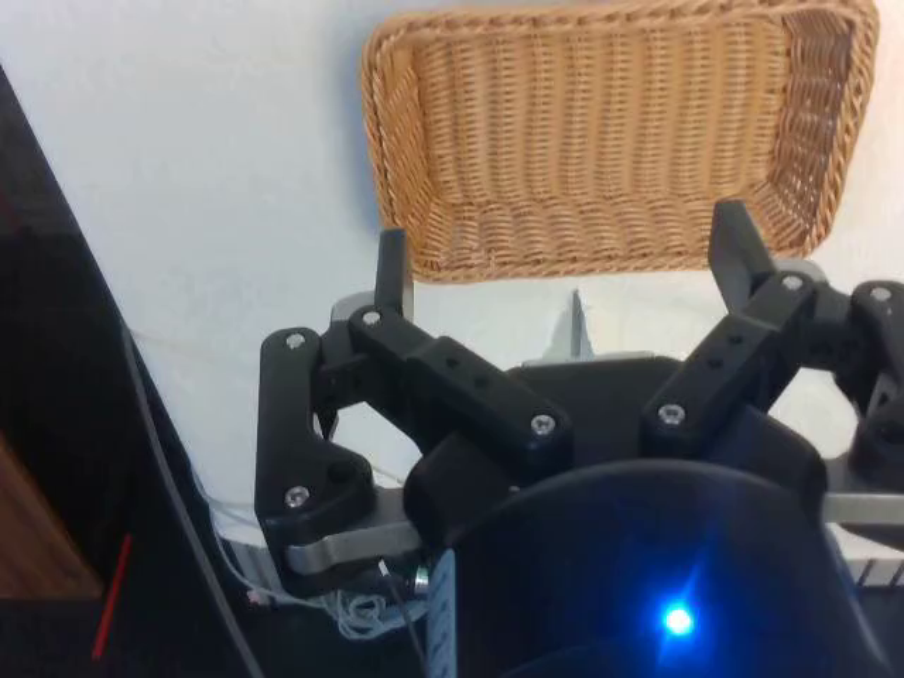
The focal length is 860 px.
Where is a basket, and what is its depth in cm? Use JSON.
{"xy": [560, 140], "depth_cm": 58.7}
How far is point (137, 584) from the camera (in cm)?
114.7
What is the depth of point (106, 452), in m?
1.26
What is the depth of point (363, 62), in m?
0.49
